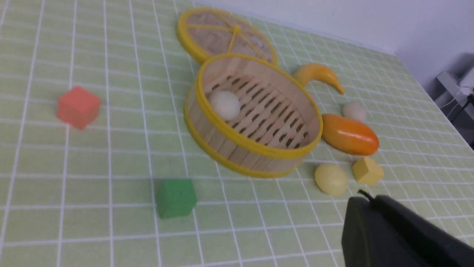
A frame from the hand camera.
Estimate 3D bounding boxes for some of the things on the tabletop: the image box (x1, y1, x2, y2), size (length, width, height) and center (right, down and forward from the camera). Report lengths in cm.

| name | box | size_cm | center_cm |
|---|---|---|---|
| green block | [156, 179, 197, 219] | [3.7, 3.5, 3.4] | [-7.4, 8.0, 39.1] |
| red block | [57, 86, 100, 130] | [3.9, 3.2, 3.5] | [-19.5, -2.7, 41.8] |

